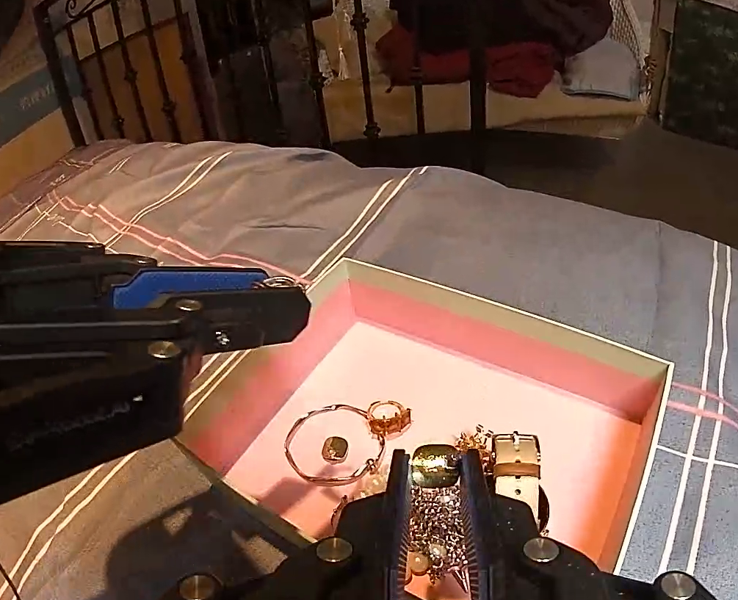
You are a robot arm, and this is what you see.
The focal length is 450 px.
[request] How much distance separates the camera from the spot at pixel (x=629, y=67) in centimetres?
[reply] approx. 112.8 centimetres
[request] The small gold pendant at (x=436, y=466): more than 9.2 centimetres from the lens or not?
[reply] yes
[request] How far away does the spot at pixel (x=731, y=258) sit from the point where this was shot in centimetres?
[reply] approx. 29.1 centimetres
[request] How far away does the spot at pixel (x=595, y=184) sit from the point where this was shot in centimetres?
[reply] approx. 143.7 centimetres
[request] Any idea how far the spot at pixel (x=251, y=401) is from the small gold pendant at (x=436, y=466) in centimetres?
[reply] approx. 14.8 centimetres
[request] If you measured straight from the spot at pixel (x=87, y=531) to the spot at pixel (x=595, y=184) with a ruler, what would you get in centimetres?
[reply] approx. 166.5 centimetres
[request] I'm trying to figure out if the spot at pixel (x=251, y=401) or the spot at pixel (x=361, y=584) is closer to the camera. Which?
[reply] the spot at pixel (x=361, y=584)
